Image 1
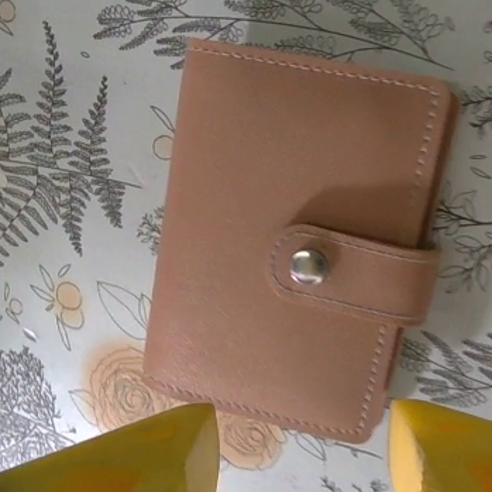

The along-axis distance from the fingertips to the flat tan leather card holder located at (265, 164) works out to 0.069 meters.
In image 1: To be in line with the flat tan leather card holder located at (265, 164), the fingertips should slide 0.009 meters left.
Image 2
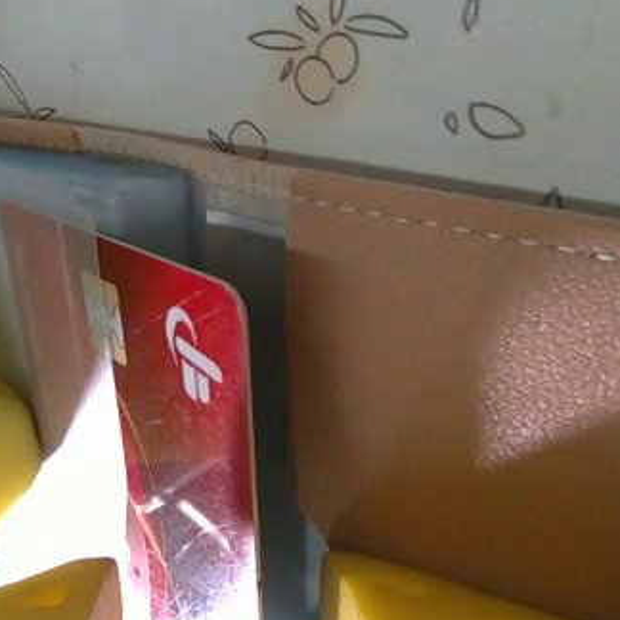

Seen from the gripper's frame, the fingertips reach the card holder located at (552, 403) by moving 0.029 meters right, 0.036 meters up and 0.013 meters back.
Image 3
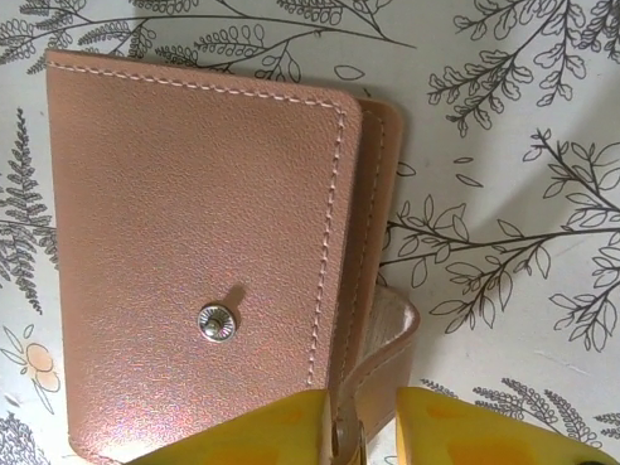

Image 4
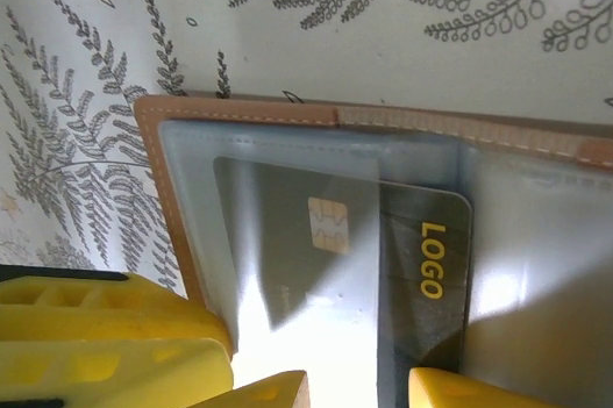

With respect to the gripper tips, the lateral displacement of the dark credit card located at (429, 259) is 0.012 meters right.
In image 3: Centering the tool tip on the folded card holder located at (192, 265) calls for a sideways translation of 0.037 meters left.
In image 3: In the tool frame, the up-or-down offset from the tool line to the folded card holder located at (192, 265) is 0.019 meters up.
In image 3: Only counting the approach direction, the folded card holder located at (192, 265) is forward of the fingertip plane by 0.023 meters.
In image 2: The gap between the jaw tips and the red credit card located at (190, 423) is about 0.022 meters.
